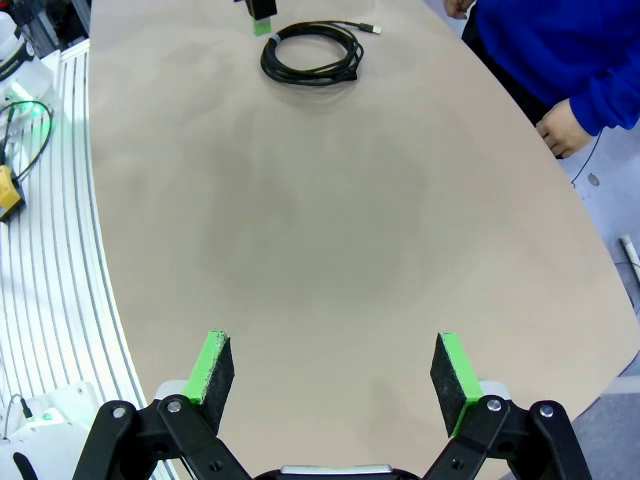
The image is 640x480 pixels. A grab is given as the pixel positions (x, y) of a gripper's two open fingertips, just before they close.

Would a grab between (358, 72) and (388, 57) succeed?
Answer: No

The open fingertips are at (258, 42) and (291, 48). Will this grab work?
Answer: Yes

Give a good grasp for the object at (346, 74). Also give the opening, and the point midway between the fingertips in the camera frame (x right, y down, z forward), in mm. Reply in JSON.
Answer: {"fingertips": [[338, 52], [368, 54]], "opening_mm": 44, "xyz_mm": [48, -280, 472]}

